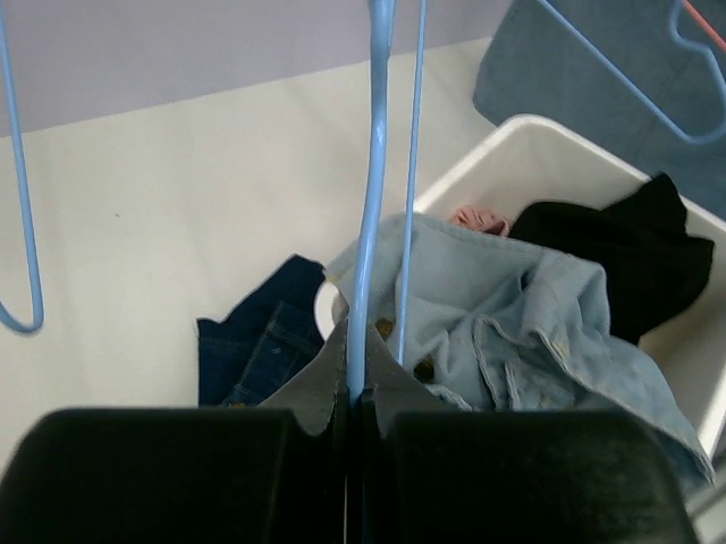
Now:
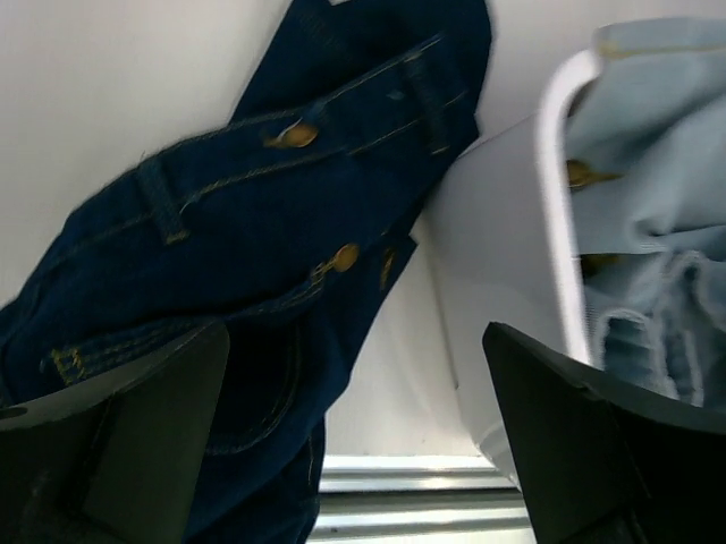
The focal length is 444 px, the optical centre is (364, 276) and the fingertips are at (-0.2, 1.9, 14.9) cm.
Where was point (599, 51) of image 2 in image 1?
[329, 281]
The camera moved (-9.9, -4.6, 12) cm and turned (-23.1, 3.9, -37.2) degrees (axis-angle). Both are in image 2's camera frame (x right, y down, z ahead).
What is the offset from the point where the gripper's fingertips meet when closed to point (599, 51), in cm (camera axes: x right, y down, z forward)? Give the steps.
In image 1: (329, 281)
Lens distortion: small
Without the rotation = (329, 281) rotated by (23.1, -3.9, 37.2) degrees = (361, 70)
Parallax in x = 361 - 599 = -238 px
Pixels from centre = 361 - 364 = -3 px
Depth = (focal length × move right - pixels from centre × move ahead) / parallax = (444 × (-9.9) - (-3) × 12) / (-238) = (-4395.6 - (-36)) / (-238) = -4359.6 / (-238) = 18.3 cm
Right of the camera ≈ 9.8 cm
Down from the camera ≈ -9.4 cm
Offset = (right, down, depth) - fingertips = (9.8, -9.4, 18.3) - (-0.2, 1.9, 14.9) = (10.0, -11.3, 3.4) cm
Between the fingers? no
